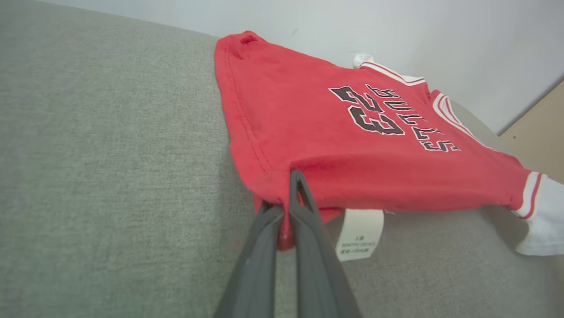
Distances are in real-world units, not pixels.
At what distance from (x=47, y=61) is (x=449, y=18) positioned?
0.832 meters

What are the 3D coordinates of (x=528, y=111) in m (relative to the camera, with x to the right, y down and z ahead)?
(1.225, -0.238, 1.041)

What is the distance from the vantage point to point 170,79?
209 mm

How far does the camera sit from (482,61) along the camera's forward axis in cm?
74.3

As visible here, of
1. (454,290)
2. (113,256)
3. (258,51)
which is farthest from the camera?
(258,51)

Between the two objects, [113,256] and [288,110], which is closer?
[113,256]

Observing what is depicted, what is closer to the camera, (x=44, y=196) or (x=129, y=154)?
(x=44, y=196)

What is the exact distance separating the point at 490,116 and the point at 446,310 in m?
1.208

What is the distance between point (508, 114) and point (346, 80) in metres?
1.185

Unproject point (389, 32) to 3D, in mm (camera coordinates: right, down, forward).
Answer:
(282, -331, 590)

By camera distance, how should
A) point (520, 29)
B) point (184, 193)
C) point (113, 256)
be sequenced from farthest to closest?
point (520, 29) > point (184, 193) > point (113, 256)

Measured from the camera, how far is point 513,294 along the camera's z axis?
192 millimetres

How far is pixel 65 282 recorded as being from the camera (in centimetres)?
9.5

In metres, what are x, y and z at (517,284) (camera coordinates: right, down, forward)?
(0.238, 0.126, 0.200)

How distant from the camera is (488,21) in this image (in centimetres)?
63.8

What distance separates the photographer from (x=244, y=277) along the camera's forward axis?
58 mm

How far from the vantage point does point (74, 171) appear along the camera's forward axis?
5.00 inches

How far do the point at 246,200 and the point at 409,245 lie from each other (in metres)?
0.139

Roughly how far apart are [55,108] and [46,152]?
0.135ft

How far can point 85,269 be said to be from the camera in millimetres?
101

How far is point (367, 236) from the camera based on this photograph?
0.129m

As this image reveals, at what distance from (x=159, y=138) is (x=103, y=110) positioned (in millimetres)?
47
